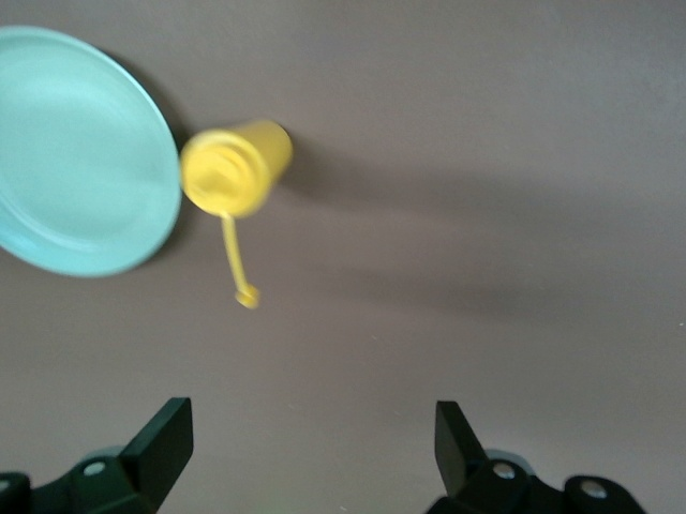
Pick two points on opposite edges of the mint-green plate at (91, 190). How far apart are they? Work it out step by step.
Real size ≈ 19.4 cm
Edges: (90, 46), (90, 275)
Apparent size = 275 − 46 = 229 px
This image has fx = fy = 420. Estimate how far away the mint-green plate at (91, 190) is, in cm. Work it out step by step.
Distance from the camera = focal length × real size / apparent size = 420 × 19.4 / 229 = 35.6 cm
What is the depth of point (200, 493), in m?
0.525
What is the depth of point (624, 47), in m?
0.335
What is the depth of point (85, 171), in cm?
36.4
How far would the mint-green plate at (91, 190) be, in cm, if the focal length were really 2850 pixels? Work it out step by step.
Distance from the camera = focal length × real size / apparent size = 2850 × 19.4 / 229 = 241.4 cm
